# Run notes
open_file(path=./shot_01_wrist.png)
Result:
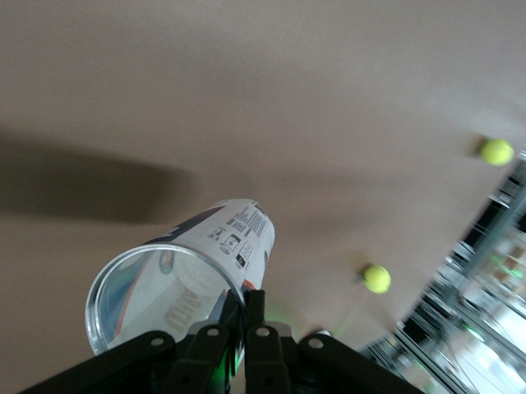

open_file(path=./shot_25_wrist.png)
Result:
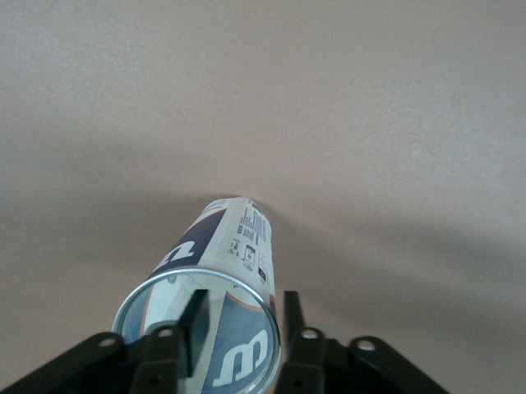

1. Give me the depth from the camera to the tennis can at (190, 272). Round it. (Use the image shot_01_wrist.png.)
24 centimeters.
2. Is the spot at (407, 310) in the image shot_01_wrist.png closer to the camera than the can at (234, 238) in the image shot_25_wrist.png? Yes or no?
No.
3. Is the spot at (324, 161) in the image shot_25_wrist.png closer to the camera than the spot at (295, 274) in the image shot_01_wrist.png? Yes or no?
Yes.
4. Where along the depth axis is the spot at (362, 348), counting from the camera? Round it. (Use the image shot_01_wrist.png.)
124 centimeters.
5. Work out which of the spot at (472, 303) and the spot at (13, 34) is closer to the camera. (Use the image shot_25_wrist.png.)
The spot at (13, 34).
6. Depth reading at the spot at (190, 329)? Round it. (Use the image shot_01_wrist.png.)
13 centimeters.
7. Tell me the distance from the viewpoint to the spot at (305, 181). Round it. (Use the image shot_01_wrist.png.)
51 centimeters.
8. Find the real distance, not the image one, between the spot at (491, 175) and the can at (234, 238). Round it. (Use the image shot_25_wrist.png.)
30 centimeters.
